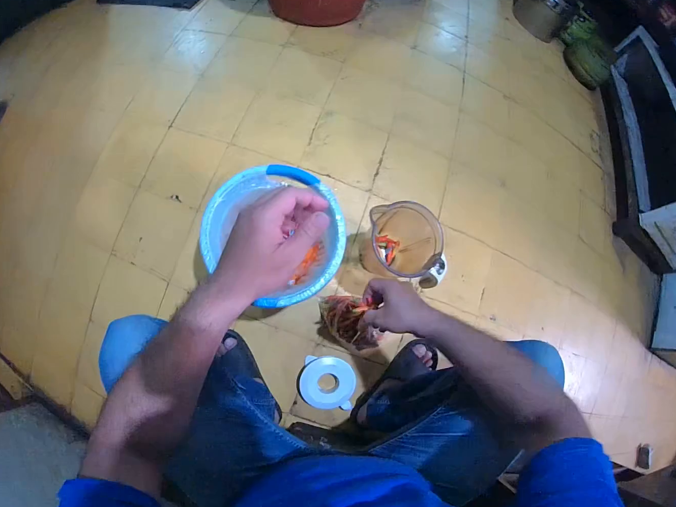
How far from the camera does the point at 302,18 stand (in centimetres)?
80.0

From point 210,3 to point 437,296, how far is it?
4.070 feet

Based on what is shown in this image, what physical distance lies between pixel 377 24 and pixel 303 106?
1.529 feet

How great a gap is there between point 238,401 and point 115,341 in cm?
18.2

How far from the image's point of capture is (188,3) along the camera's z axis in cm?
79.2

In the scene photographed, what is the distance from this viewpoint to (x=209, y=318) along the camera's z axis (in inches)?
10.71

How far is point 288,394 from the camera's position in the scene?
0.700 m

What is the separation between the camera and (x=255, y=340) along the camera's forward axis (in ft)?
2.328

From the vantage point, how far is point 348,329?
2.244 ft

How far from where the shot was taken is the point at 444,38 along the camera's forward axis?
0.916 m

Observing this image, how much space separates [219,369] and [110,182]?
0.678 metres

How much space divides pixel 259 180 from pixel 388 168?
0.411 meters

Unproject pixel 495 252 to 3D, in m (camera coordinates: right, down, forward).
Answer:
(0.451, -0.002, 0.818)

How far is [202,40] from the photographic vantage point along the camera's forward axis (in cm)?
78.6

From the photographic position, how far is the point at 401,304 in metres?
0.447

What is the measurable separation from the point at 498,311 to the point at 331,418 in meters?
0.540

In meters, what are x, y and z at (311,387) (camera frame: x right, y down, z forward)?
(-0.056, 0.316, 0.693)

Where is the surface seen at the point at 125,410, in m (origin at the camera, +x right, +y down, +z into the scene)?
(-0.202, 0.157, 0.226)
